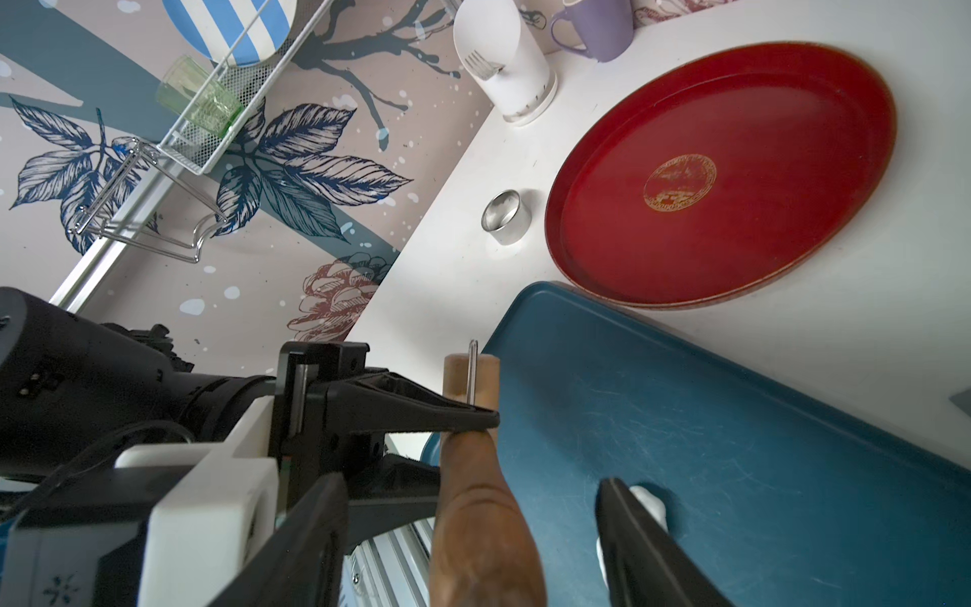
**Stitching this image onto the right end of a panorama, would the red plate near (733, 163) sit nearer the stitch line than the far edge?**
no

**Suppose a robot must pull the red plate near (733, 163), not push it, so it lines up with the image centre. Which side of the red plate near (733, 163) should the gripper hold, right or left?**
left

